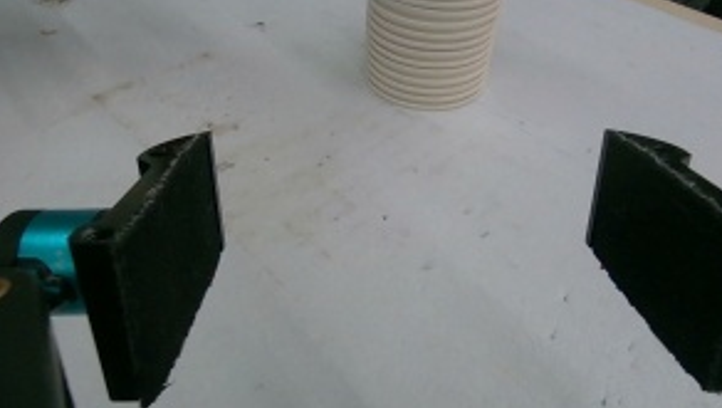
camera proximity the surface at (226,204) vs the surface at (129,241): the surface at (129,241)
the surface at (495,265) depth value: 22.3 centimetres
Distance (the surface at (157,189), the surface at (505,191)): 19.7 centimetres
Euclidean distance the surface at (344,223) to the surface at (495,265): 6.7 centimetres
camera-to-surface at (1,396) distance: 5.3 centimetres
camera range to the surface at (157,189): 8.5 centimetres
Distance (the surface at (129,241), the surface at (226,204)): 17.3 centimetres
